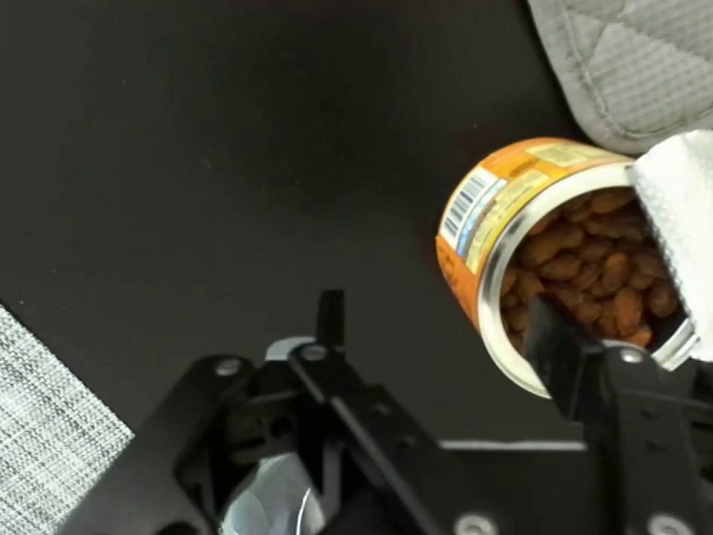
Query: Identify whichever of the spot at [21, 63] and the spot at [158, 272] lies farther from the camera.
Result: spot at [158, 272]
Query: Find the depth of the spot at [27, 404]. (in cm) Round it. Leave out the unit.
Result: 24
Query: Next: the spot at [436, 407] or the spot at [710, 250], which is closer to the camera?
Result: spot at [710, 250]
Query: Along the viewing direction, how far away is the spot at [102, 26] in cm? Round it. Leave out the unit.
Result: 19
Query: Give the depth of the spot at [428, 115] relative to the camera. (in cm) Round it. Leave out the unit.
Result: 22
